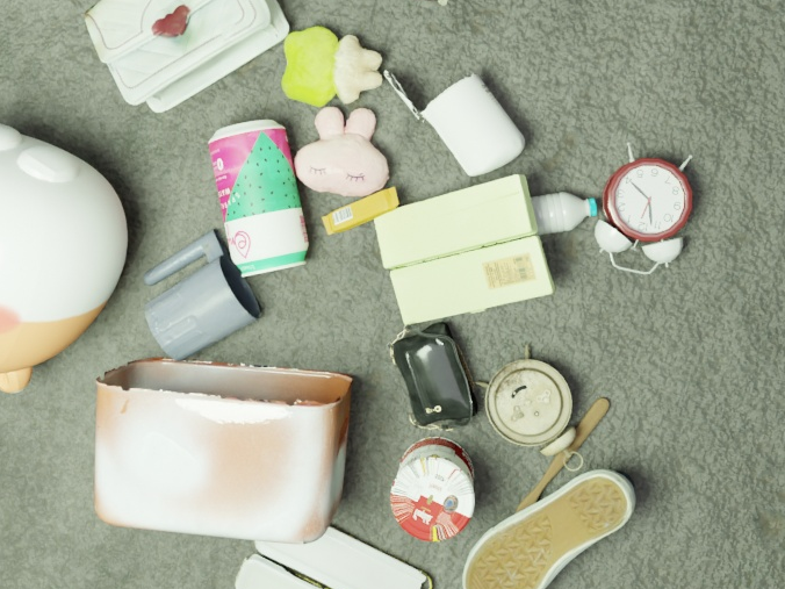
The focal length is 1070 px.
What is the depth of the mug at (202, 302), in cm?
121.7
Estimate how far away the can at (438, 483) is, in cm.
116.0
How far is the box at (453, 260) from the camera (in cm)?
117.2
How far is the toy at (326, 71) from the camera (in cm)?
121.2
